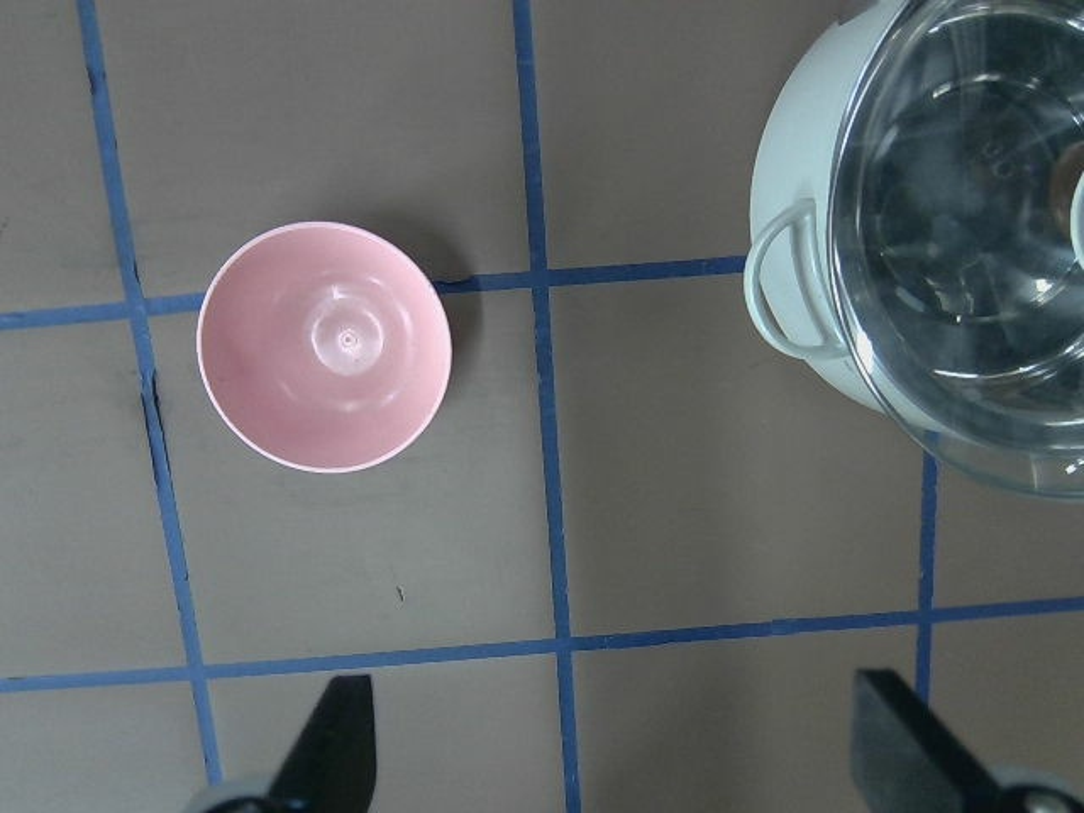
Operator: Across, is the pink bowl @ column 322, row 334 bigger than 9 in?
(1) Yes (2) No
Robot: 2
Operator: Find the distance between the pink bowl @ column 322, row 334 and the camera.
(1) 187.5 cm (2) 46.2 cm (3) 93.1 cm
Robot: 2
